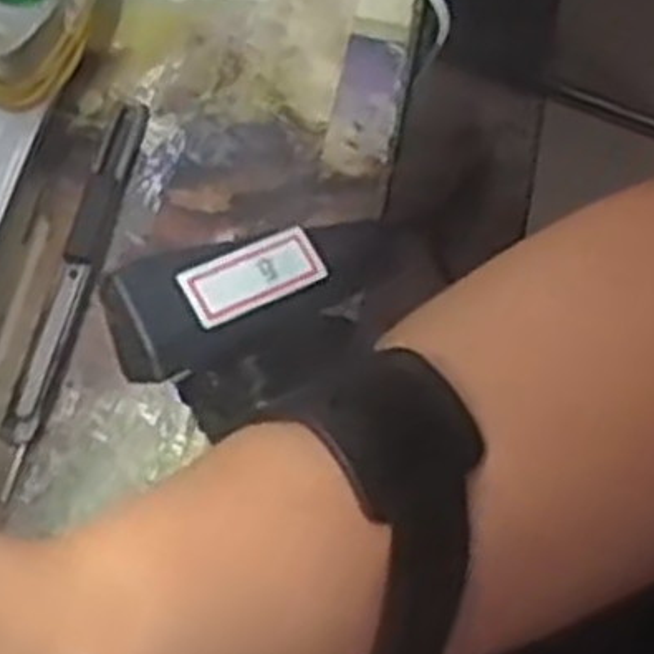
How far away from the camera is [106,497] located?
36.7cm

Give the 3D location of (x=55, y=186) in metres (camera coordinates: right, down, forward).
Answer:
(-0.090, -0.047, 0.409)

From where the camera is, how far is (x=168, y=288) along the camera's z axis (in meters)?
0.29

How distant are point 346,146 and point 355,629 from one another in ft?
0.63

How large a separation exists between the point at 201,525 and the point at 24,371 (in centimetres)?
14.3

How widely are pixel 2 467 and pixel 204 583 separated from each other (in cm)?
13.6

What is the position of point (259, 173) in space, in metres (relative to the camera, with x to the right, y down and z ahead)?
(-0.023, -0.052, 0.415)

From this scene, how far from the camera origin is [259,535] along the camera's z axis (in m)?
0.26

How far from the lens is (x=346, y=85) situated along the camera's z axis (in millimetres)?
430

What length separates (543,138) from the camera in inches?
49.35

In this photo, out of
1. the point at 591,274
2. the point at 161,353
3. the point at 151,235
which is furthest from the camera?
the point at 151,235

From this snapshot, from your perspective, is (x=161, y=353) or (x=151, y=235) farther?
(x=151, y=235)

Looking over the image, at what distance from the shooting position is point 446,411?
0.956 feet

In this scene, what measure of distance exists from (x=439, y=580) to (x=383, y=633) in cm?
1.7

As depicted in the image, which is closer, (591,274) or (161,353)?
(161,353)

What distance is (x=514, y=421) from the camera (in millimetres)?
306

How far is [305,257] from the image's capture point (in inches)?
11.99

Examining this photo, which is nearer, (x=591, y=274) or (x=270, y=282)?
(x=270, y=282)

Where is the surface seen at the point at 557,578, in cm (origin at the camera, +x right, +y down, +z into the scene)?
(5.8, 6.2, 32.1)

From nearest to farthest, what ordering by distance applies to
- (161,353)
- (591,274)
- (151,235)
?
1. (161,353)
2. (591,274)
3. (151,235)

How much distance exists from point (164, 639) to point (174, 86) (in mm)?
232

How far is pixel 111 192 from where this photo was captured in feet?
1.33

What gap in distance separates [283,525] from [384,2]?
0.23 m
